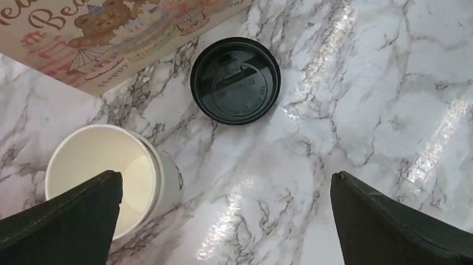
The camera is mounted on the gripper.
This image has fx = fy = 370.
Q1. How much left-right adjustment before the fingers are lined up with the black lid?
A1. Right by 2 millimetres

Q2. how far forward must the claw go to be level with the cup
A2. Around 111 millimetres

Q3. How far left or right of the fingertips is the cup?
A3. Left by 116 millimetres

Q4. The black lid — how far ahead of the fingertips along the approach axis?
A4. Around 222 millimetres

